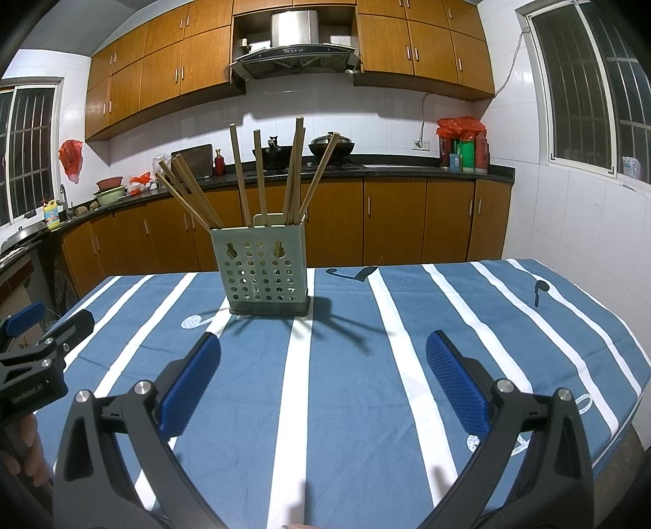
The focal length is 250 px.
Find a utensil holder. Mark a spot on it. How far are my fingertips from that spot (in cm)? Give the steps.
Where the fingertips would meet: pixel (326, 334), depth ≈ 12.9 cm
Utensil holder: pixel (261, 261), depth ≈ 34.3 cm
Forward = object depth - fingertip depth = 34.3 - 12.9 = 21.4 cm
Right of the fingertips ≈ -8.9 cm
Down from the fingertips ≈ -4.1 cm
Distance = sqrt(forward^2 + right^2 + down^2) = sqrt(21.4^2 + (-8.9)^2 + (-4.1)^2) = 23.5 cm
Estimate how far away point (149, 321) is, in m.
0.353
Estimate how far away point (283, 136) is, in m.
1.810
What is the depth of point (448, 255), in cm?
164.8
